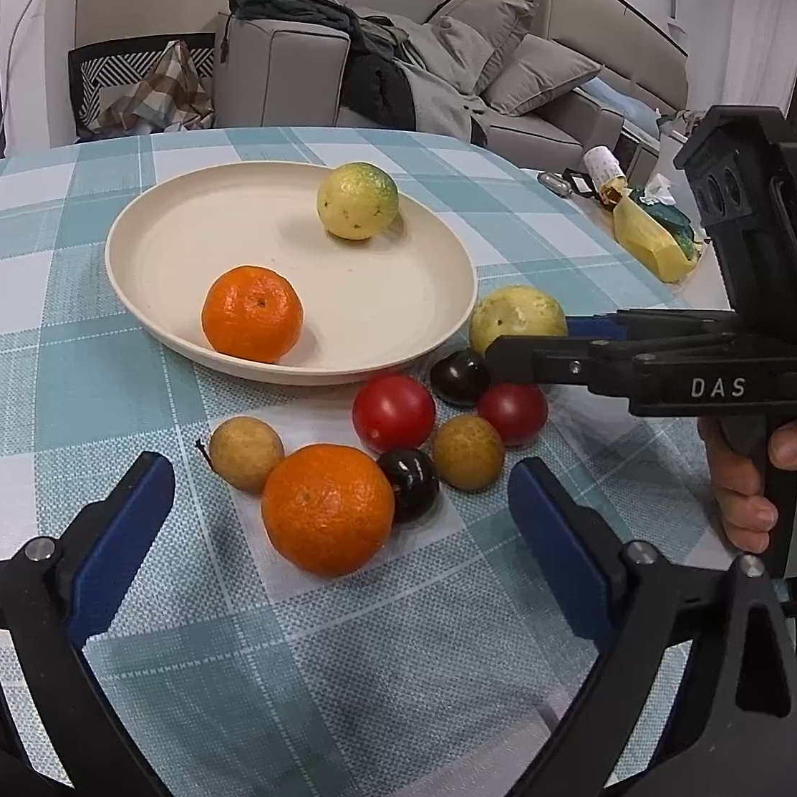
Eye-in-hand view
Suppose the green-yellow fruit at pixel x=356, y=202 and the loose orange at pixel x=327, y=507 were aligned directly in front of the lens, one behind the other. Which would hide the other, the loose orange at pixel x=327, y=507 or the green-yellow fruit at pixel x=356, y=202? the loose orange
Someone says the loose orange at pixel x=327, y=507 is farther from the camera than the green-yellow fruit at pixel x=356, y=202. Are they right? no
